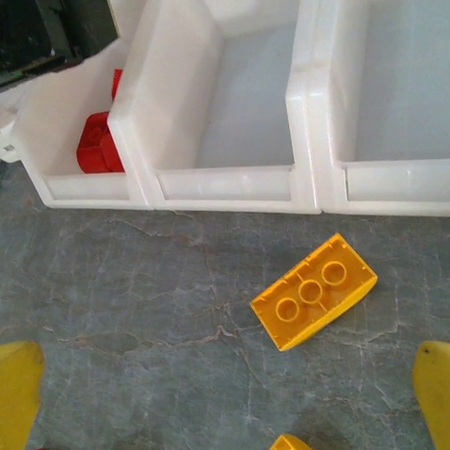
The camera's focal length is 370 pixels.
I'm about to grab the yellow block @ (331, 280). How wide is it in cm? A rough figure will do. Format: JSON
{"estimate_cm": 3}
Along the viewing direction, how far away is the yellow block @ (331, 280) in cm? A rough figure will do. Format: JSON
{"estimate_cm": 20}
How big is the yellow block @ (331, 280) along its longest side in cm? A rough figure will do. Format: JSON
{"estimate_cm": 6}
